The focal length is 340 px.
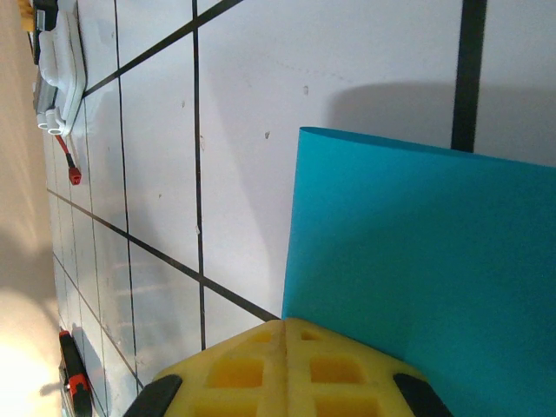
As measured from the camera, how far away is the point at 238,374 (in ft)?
0.23

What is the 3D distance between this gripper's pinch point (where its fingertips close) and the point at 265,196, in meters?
0.04

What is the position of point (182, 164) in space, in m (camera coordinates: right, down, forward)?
(-0.041, -0.020, 0.147)

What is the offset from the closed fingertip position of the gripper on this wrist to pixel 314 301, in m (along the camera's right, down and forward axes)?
(0.006, -0.013, -0.012)

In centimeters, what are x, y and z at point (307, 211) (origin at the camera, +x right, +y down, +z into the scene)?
(0.7, 0.0, 7.7)

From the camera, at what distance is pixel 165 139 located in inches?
6.26

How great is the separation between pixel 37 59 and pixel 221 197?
1.166ft

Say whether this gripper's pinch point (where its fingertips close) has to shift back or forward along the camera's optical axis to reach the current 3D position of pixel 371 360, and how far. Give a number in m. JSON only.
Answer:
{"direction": "back", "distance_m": 0.026}

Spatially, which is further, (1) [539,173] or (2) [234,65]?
(2) [234,65]

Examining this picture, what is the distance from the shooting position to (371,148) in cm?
6.4

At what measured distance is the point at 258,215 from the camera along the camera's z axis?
108 mm

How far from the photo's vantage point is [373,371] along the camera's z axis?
64 mm

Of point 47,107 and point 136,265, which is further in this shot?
point 47,107

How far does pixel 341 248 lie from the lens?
0.07 metres

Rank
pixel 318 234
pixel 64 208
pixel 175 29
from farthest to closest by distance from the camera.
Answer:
pixel 64 208, pixel 175 29, pixel 318 234

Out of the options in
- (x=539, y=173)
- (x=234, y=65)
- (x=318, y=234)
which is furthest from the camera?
(x=234, y=65)

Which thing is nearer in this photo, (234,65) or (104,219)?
(234,65)

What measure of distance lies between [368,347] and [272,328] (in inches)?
0.91

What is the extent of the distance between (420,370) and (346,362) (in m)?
0.01

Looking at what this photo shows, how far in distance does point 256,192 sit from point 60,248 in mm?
473

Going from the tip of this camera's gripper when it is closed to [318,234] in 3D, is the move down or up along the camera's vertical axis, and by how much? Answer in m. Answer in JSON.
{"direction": "up", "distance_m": 0.029}

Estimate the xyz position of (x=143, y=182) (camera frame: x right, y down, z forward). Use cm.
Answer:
(-7.3, -1.6, 18.6)

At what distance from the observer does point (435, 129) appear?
0.207 ft

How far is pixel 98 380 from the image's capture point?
346mm

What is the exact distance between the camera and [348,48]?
76mm

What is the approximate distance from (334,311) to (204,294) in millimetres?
80
